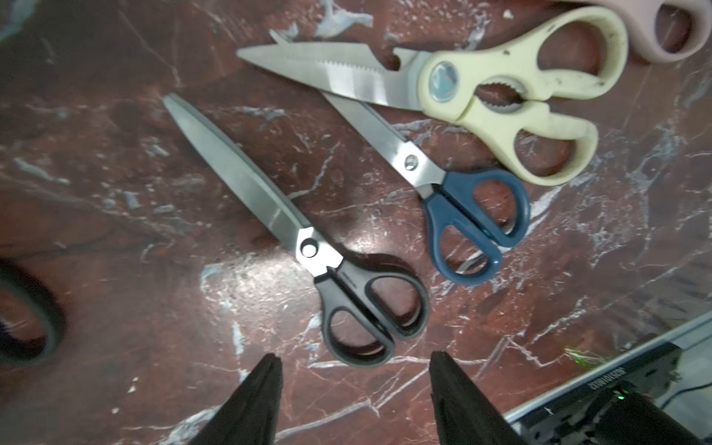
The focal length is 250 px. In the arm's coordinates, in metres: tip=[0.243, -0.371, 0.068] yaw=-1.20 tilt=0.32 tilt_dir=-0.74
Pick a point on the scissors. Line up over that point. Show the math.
Scissors: pixel (345, 282)
Spot straight below the gripper: (332, 292)
Gap right in the image ≈ 0.006 m
Gap up in the image ≈ 0.005 m
Image right, in the arm's axes = (cos(yaw), sin(yaw)) = (cos(-1.20), sin(-1.20)) = (0.362, -0.932)
Image up, in the arm's axes = (-sin(yaw), cos(yaw)) = (0.932, 0.362)
Move = gap right * image right + gap up * image up = 0.006 * (0.362, -0.932) + 0.005 * (0.932, 0.362) = (0.007, -0.004) m
Goal = tip + move = (0.243, -0.371) + (0.007, -0.004) = (0.250, -0.375) m
Length of the move = sqrt(0.007^2 + (-0.004)^2) = 0.008 m
Lined up before moving (within 0.02 m)? 0.008 < 0.02, so yes
